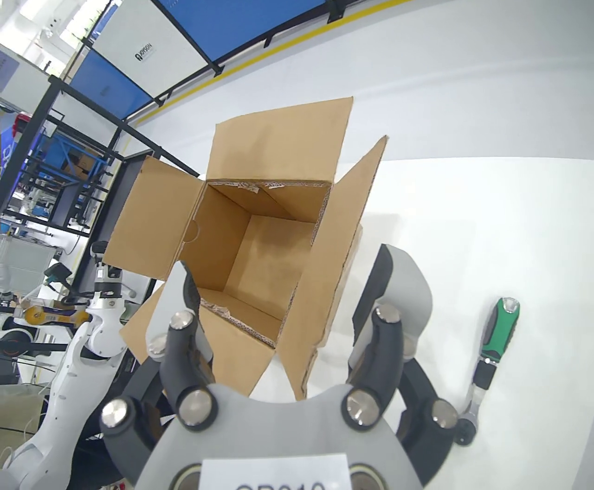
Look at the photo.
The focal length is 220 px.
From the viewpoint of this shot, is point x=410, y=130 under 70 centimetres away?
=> No
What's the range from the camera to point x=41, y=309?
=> Close to 65.9 centimetres.
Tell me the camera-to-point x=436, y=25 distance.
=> 117.8 centimetres or so.
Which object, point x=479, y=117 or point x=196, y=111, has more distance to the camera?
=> That's point x=196, y=111.
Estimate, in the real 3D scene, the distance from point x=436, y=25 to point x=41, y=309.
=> That's roughly 233.9 centimetres.
